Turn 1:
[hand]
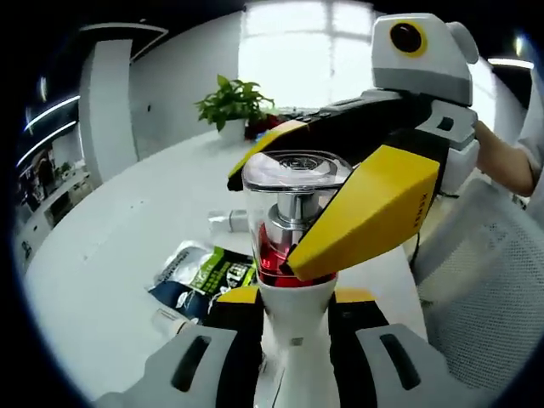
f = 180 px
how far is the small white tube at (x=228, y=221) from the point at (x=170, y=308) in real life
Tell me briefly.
Roughly 159 millimeters in a straight line.
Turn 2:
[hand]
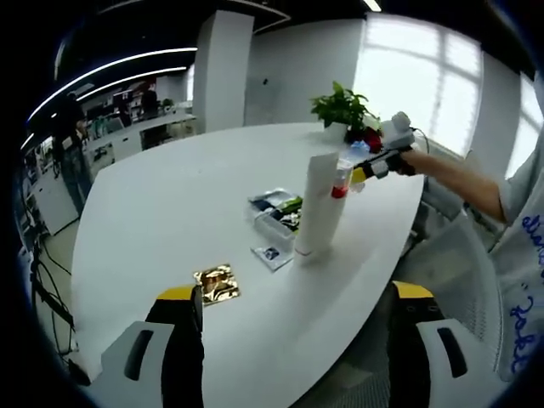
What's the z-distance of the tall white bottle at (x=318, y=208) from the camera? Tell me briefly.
Somewhere near 226 millimeters.
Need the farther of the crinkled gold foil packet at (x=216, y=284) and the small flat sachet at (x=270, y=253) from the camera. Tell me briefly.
That's the small flat sachet.
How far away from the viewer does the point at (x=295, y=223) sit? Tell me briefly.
It's 375 millimeters away.
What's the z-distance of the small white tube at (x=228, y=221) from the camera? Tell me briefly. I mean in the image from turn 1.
270 millimeters or so.
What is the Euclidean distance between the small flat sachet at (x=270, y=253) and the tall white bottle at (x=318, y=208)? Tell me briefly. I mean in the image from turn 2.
I get 130 millimeters.
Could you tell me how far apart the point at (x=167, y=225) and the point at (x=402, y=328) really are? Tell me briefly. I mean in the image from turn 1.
roughly 368 millimeters
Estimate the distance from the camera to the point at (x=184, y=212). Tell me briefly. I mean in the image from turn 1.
That's 325 millimeters.
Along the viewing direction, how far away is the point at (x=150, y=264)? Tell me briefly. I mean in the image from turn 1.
I'd say 206 millimeters.
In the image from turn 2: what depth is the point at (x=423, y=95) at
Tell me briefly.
1373 millimeters.
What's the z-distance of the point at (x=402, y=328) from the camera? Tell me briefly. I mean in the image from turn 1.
I'd estimate 52 millimeters.
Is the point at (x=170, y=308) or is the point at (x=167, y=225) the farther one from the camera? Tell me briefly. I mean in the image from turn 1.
The point at (x=167, y=225) is deeper.
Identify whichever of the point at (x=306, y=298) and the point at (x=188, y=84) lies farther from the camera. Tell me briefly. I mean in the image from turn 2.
The point at (x=188, y=84), by depth.
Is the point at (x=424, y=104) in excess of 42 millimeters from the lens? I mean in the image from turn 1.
yes
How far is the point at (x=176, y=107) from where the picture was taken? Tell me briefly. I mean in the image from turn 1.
Estimated at 1886 millimeters.
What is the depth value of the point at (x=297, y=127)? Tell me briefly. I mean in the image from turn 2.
Looks like 1274 millimeters.
